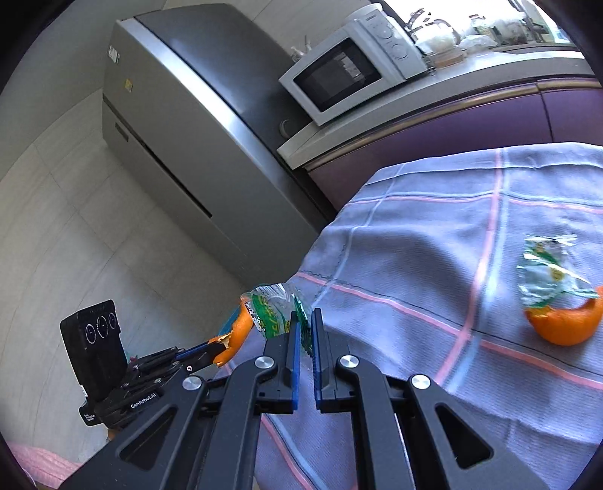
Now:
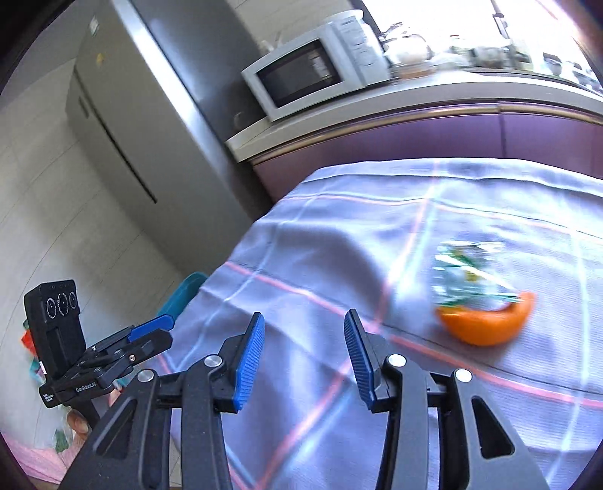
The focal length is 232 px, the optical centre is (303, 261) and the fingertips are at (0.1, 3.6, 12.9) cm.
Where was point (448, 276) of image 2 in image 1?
[532, 274]
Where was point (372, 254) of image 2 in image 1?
[456, 256]
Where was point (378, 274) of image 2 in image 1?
[465, 278]
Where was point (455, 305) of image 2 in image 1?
[543, 305]
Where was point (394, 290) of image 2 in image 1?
[482, 293]
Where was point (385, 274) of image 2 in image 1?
[472, 277]
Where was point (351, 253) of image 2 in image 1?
[433, 257]
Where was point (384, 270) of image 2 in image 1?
[471, 272]
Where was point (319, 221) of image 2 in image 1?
[392, 224]
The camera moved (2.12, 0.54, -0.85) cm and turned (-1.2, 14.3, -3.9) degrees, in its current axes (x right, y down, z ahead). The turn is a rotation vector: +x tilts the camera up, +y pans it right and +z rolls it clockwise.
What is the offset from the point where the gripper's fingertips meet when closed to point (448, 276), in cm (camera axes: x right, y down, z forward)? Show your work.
Match in image 1: (532, 274)
Lens distortion: too large to triangulate
Depth ≈ 14.6 cm
Right of the camera ≈ 10.7 cm
Down from the camera ≈ 1.1 cm
From the fingertips = (right, down, depth) - fingertips = (10.7, 1.1, 14.6) - (0.1, 3.6, 12.9) = (10.6, -2.5, 1.7) cm
Between the fingers? no
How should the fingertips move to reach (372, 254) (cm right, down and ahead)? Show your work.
Match in image 1: (456, 256)
Lens distortion: too large to triangulate
Depth ≈ 19.0 cm
Right of the camera ≈ 5.9 cm
Down from the camera ≈ -0.5 cm
From the fingertips = (right, down, depth) - fingertips = (5.9, -0.5, 19.0) - (0.1, 3.6, 12.9) = (5.8, -4.1, 6.1) cm
Between the fingers? no
